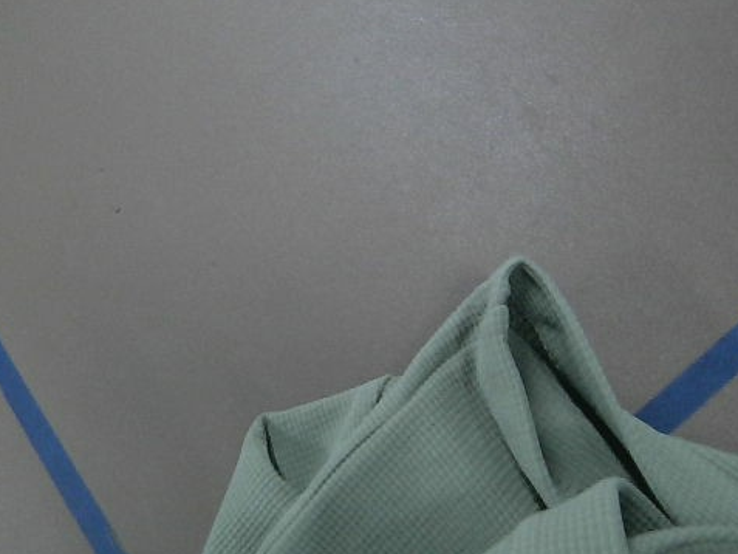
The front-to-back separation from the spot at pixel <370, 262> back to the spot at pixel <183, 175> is 4 centimeters.
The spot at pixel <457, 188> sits 24 centimeters from the camera.
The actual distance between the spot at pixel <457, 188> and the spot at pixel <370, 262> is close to 4 centimeters.
